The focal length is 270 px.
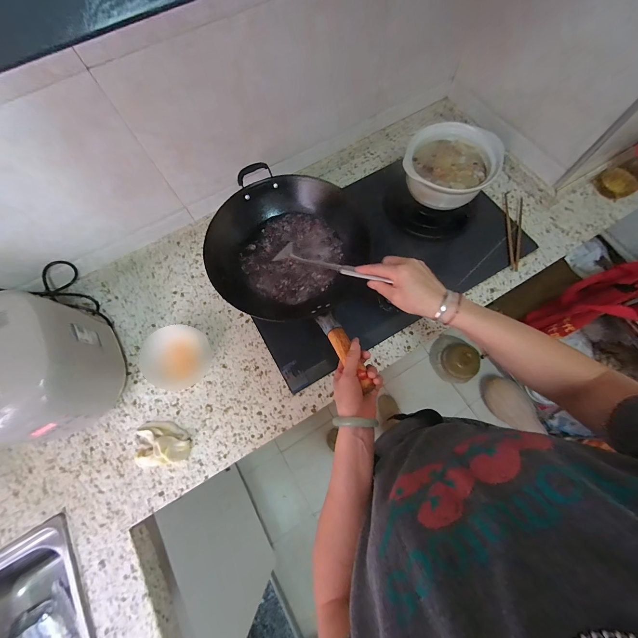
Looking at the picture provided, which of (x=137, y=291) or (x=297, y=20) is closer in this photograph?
(x=297, y=20)

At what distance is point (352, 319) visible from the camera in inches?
35.75

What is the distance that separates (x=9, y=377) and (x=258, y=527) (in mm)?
1068

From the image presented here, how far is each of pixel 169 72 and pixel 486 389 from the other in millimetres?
1512

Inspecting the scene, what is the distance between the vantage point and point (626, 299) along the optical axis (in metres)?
0.754

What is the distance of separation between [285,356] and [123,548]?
49.5cm

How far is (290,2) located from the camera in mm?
484

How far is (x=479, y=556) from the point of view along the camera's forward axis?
0.665 feet

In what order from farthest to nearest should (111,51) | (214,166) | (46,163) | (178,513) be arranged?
(178,513), (214,166), (46,163), (111,51)

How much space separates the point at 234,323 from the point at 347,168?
57.9cm

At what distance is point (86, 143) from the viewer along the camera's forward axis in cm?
48.8

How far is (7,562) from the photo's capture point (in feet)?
1.825

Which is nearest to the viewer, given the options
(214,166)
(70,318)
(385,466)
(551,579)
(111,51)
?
(551,579)

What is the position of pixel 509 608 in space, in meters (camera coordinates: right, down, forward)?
(0.118, 0.179, 0.169)

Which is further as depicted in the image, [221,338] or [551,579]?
[221,338]

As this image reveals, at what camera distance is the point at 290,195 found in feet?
2.132

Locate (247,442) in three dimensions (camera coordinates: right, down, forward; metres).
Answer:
(-0.158, 0.273, 0.601)

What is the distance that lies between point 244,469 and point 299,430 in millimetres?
295

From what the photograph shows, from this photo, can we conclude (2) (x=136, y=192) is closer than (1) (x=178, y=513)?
Yes

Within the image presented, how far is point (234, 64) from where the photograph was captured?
508 millimetres

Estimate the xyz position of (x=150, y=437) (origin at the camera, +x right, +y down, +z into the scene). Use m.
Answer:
(-0.366, 0.258, 0.591)

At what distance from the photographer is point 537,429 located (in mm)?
1155

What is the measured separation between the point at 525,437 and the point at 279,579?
1.273 meters
